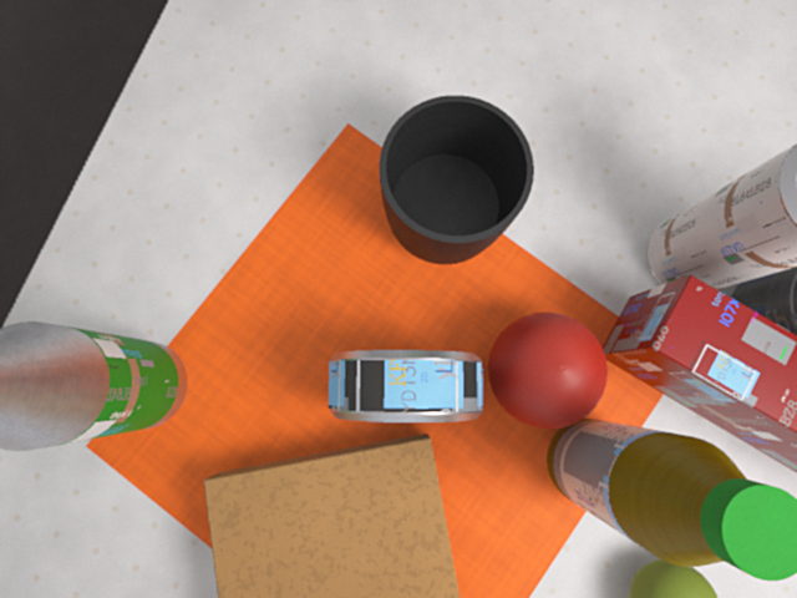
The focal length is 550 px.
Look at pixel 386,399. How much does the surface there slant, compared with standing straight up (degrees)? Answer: 76°
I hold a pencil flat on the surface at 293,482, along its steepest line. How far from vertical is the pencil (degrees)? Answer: 90°
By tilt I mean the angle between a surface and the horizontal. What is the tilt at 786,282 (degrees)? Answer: 90°
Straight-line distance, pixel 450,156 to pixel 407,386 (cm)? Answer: 17.3 cm
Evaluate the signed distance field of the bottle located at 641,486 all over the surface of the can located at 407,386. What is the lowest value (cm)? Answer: 5.4 cm
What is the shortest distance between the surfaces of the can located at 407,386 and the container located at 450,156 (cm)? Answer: 5.7 cm
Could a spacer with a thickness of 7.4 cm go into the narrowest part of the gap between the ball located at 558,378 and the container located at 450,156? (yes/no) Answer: no
